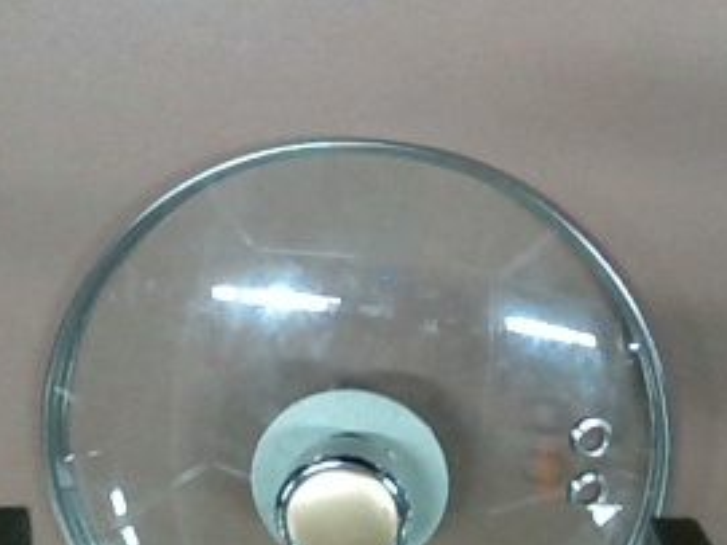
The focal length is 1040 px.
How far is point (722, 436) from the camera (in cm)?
40.0
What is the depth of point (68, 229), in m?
0.39
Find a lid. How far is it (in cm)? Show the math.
Position in the image: (183, 358)
Endpoints: (44, 432), (669, 432)
Size in pixels = 669 - 44 = 625 px
Physical size: about 24.2 cm
Depth = focal length * physical size / size in pixels = 1040 * 24.2 / 625 = 40.3 cm
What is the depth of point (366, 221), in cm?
38.7
